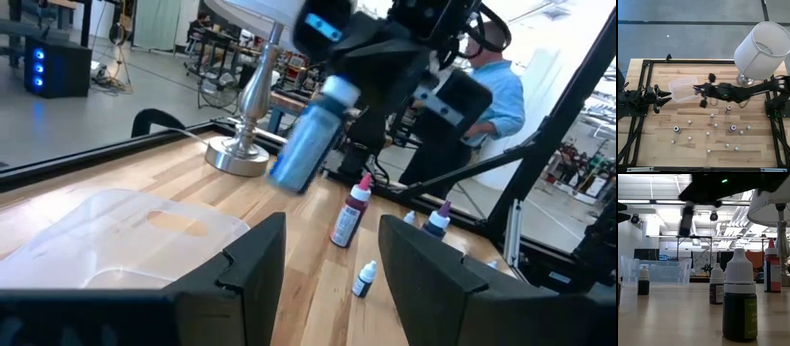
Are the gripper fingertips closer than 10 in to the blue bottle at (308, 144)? yes
